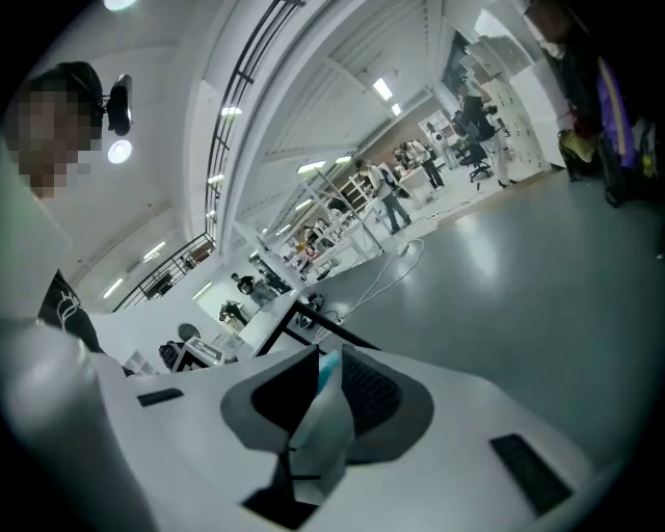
The image puts the spot at pixel (x=468, y=194) at a depth of 7 feet.
From the lens, the spot at pixel (x=324, y=295) is about 8 feet away.
The distance of the spot at pixel (x=375, y=261) from the spot at pixel (x=222, y=154) is about 11 feet.
